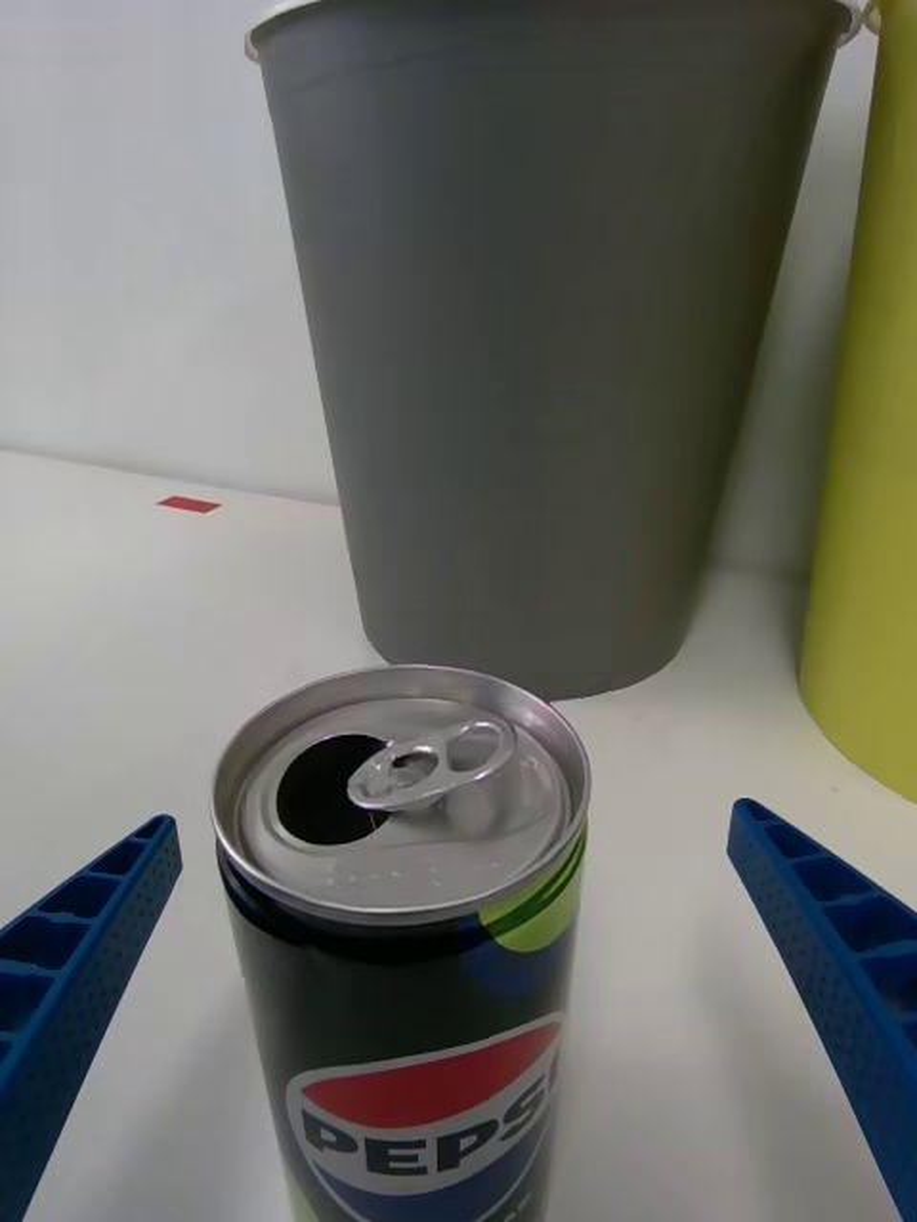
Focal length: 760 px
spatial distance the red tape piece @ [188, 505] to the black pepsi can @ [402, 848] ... 47.7 centimetres.
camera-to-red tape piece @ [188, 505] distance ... 52.1 centimetres.
